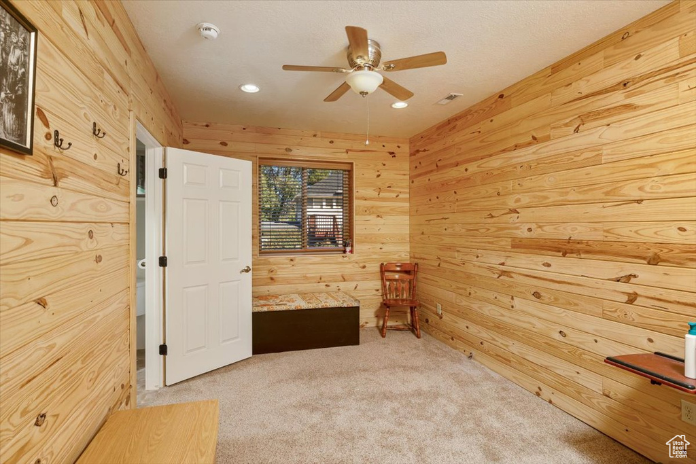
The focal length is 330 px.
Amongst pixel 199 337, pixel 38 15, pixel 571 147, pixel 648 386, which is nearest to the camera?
pixel 38 15

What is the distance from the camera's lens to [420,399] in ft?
8.59

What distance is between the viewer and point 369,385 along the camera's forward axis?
2.86 metres

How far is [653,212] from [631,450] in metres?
1.43

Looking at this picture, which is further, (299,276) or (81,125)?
(299,276)

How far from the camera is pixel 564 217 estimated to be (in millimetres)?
2424

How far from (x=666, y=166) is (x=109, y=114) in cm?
302

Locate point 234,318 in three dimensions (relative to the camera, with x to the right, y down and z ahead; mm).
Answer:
(-1134, 872, 3346)

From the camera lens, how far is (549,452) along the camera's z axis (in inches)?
78.6

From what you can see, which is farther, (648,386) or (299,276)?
(299,276)

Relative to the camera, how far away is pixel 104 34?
63.7 inches

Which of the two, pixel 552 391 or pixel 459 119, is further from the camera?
pixel 459 119

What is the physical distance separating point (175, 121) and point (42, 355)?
2.96 m

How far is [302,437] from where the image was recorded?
7.04ft

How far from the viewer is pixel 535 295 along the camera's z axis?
105 inches

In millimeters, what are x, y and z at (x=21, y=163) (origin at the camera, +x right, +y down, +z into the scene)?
(-982, -206, 1004)

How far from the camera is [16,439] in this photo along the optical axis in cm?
98

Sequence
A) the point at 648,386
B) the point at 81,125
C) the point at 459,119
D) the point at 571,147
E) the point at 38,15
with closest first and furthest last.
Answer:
the point at 38,15 → the point at 81,125 → the point at 648,386 → the point at 571,147 → the point at 459,119

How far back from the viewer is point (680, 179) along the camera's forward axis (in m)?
1.80

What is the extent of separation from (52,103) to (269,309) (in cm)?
273

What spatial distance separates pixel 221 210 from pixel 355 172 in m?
1.93

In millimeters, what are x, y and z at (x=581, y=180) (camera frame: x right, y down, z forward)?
(1615, -357, 2311)

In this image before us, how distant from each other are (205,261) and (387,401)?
201 centimetres
